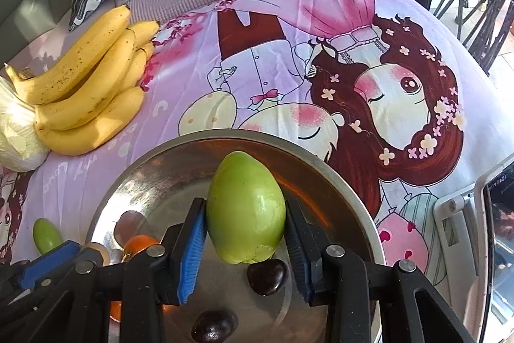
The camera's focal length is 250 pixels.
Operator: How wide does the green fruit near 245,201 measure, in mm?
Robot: approximately 35 millimeters
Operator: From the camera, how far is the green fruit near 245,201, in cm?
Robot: approximately 10.0 centimeters
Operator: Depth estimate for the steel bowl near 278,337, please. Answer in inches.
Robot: approximately 5.2 inches
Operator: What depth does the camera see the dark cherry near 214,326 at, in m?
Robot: approximately 0.130 meters
